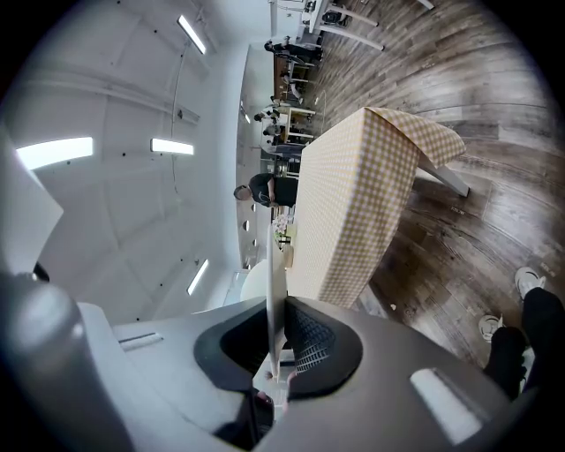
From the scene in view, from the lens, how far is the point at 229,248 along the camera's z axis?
460.2 cm

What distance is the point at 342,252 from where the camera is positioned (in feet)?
1.203

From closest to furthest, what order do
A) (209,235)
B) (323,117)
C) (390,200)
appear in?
1. (390,200)
2. (323,117)
3. (209,235)

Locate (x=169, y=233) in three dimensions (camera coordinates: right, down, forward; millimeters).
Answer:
(-2975, 174, 2839)

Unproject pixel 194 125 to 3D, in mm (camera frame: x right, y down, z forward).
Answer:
(-2596, -2929, 2870)

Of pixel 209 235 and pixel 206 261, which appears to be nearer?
pixel 206 261

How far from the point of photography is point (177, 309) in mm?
2824

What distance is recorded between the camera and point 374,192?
0.296 meters

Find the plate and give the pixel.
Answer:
(276, 274)

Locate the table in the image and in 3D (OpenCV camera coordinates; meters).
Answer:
(354, 194), at (0.170, -0.078, 0.298)

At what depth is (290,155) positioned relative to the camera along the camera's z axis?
10.631 ft

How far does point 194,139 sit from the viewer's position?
10.073 ft

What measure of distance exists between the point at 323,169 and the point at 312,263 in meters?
0.396

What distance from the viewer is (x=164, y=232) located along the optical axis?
8.691 feet

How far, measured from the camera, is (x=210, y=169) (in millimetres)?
3535

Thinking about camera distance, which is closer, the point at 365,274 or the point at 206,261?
the point at 365,274

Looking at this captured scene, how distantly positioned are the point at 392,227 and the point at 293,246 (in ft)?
2.651

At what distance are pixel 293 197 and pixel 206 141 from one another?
346.7 centimetres

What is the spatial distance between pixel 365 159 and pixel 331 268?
1.044ft
